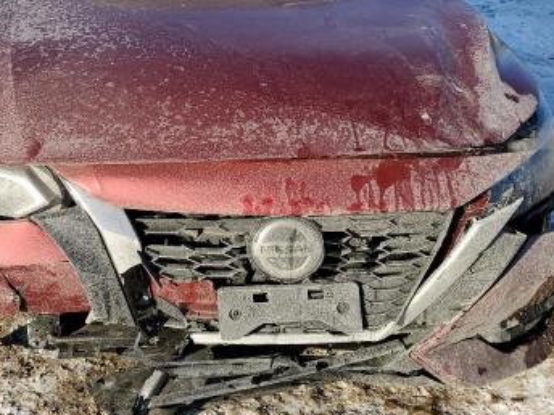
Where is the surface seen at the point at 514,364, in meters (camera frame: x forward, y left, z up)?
(2.38, -0.68, -0.45)

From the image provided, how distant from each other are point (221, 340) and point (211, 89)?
687mm

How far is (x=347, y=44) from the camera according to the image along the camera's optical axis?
2535mm

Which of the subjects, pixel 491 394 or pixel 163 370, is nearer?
pixel 163 370

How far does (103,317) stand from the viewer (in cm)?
212

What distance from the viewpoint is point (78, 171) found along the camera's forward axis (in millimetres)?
2041

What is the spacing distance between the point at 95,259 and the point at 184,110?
1.52ft

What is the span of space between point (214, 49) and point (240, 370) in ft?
3.15

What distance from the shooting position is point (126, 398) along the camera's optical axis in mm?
2400

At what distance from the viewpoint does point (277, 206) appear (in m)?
2.03

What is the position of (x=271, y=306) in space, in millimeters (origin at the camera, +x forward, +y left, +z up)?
(2106, 15, -253)

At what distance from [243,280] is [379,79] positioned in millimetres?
721

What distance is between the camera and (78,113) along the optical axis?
85.4 inches

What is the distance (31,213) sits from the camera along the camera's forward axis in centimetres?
207

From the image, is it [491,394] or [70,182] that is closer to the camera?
[70,182]

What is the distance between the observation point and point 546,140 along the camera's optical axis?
8.09 feet

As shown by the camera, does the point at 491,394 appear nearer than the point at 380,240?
No

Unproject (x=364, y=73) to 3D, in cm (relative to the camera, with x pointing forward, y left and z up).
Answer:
(238, -26, 40)

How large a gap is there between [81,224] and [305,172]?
580 millimetres

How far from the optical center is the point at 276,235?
2.06 meters

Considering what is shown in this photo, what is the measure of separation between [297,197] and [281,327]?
373 millimetres
